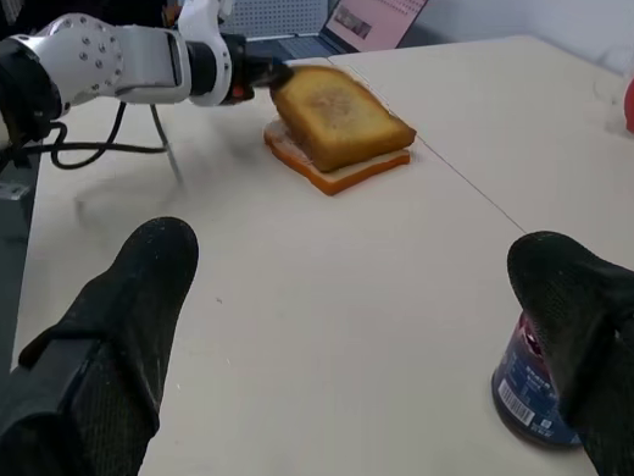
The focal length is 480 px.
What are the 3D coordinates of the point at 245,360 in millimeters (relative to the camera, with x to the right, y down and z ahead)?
(-43, 73, 290)

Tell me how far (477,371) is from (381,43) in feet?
2.99

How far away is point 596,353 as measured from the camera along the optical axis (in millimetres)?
75

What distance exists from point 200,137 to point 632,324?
48.3 cm

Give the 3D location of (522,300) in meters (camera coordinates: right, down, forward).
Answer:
(0.042, 0.013, 0.101)

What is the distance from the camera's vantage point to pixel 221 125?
530 mm

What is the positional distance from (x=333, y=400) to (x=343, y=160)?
0.772 feet

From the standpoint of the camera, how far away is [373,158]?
46.4cm

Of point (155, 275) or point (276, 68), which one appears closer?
point (155, 275)

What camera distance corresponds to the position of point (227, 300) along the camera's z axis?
326 mm

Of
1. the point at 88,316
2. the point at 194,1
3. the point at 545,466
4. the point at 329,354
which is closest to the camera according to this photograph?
the point at 88,316

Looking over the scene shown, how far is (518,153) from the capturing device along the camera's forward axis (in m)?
0.51

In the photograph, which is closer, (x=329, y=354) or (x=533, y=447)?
(x=533, y=447)

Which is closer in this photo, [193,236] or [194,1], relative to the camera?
[193,236]

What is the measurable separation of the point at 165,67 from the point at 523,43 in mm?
656

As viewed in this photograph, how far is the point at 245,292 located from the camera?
333mm

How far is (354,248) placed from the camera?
377 mm

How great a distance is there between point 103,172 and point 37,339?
1.376ft

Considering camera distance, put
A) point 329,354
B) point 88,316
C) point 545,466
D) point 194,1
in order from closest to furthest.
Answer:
point 88,316 < point 545,466 < point 329,354 < point 194,1

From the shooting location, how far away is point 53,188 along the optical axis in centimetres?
42.2

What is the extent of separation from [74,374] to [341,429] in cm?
22.0

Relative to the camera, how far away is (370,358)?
0.970ft

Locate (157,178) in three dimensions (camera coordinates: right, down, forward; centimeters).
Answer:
(-14.7, -5.5, 44.0)
